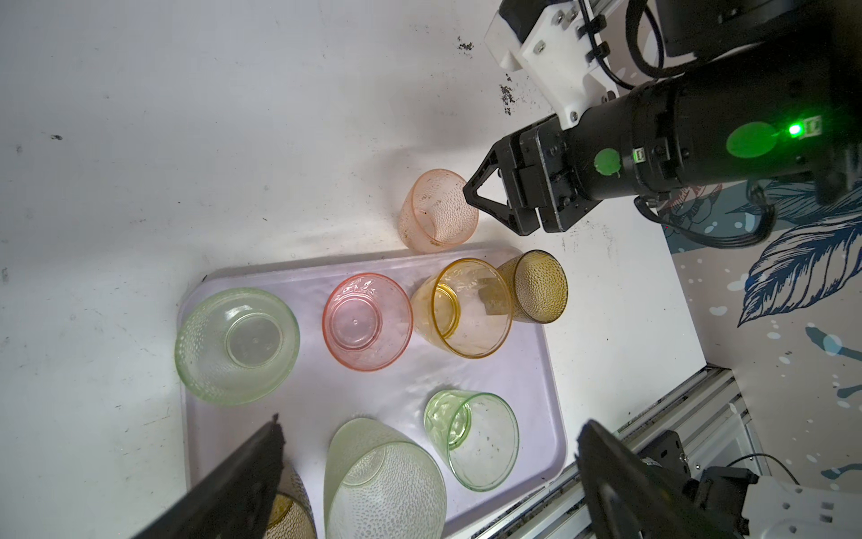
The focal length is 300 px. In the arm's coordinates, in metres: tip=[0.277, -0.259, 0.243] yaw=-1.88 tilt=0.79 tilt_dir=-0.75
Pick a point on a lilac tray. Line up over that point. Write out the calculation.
Lilac tray: pixel (396, 373)
Spot straight below the gripper: (333, 372)
Error right in the picture ≈ 0.065 m
Error up in the picture ≈ -0.003 m
Picture right, in the arm's axes = (cos(yaw), sin(yaw)) = (cos(-1.88), sin(-1.88)) = (-0.304, -0.953)
Picture up, in the arm's axes = (-sin(yaw), cos(yaw)) = (0.953, -0.304)
Move = error right × picture right + error up × picture up = 0.065 × (-0.304, -0.953) + (-0.003) × (0.953, -0.304) = (-0.023, -0.061) m
New position = tip + move = (0.277, -0.259) + (-0.023, -0.061) = (0.254, -0.320) m
Distance to move = √((-0.023)² + (-0.061)²) = 0.065 m
Lined up to begin with (within 0.02 m)? 0.065 ≥ 0.02, so no
